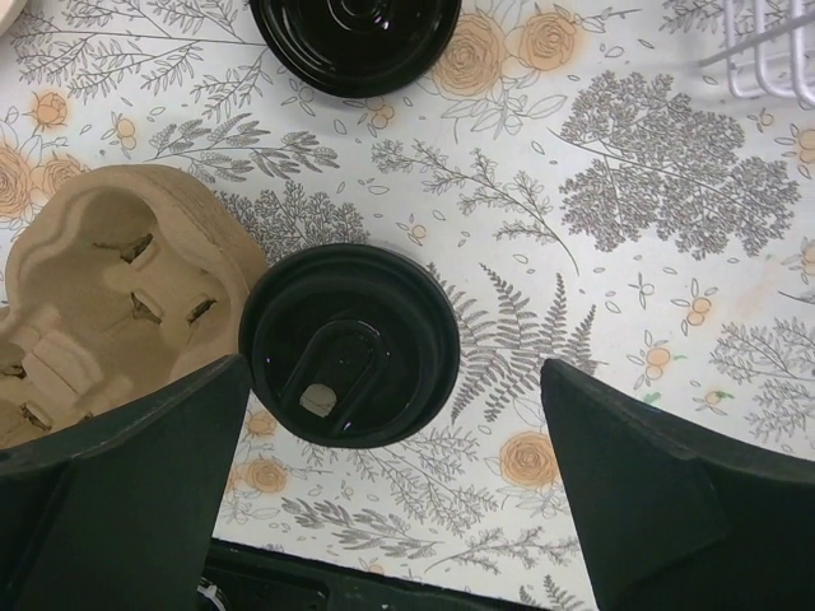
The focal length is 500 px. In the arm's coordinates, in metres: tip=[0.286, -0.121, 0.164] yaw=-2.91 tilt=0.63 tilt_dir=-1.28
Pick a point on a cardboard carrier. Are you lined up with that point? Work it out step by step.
Cardboard carrier: at (102, 306)
Where the gripper would land if lowered straight down: (399, 333)
Offset right in the image: about -0.157 m
Offset up in the image: about -0.008 m (as if seen from straight overhead; perspective puts the point's pixel above the landing spot)
Image right, in the arm's axes = (cos(yaw), sin(yaw)) = (cos(-2.91), sin(-2.91)) = (-0.973, -0.230)
Image up, in the arm's axes = (-sin(yaw), cos(yaw)) = (0.230, -0.973)
Move = offset right * image right + offset up * image up = -0.157 * (-0.973, -0.230) + (-0.008) * (0.230, -0.973) = (0.151, 0.044) m
Target = tip + move = (0.286, -0.121) + (0.151, 0.044) = (0.437, -0.077) m
Distance to move = sqrt(0.151^2 + 0.044^2) = 0.157 m
Lined up (within 0.02 m)? 0.157 >= 0.02, so no
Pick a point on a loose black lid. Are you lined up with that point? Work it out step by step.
Loose black lid: at (354, 38)
Where the gripper would land if lowered straight down: (399, 333)
Offset right in the image: about -0.023 m
Offset up in the image: about 0.116 m
Image right, in the arm's axes = (cos(yaw), sin(yaw)) = (cos(-2.91), sin(-2.91)) = (-0.973, -0.230)
Image up, in the arm's axes = (-sin(yaw), cos(yaw)) = (0.230, -0.973)
Move = offset right * image right + offset up * image up = -0.023 * (-0.973, -0.230) + 0.116 * (0.230, -0.973) = (0.049, -0.108) m
Target = tip + move = (0.286, -0.121) + (0.049, -0.108) = (0.335, -0.229) m
Distance to move = sqrt(0.049^2 + (-0.108)^2) = 0.119 m
Lined up (within 0.02 m)? 0.119 >= 0.02, so no
